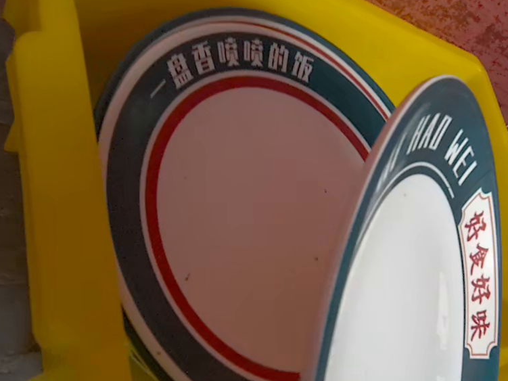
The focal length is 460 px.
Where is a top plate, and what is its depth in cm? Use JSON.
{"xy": [239, 115], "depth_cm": 21.9}
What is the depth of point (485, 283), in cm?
21.5
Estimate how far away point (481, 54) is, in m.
0.44
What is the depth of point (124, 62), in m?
0.18
